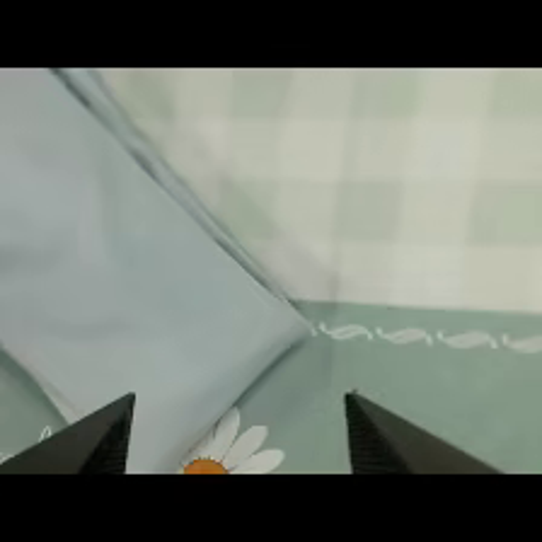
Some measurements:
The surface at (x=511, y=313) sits thirty-three centimetres from the camera.
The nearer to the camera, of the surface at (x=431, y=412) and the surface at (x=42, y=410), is the surface at (x=431, y=412).
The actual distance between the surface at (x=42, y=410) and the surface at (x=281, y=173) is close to twenty-seven centimetres.
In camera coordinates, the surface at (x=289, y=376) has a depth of thirty-eight centimetres.
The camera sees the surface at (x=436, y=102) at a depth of thirty-four centimetres.
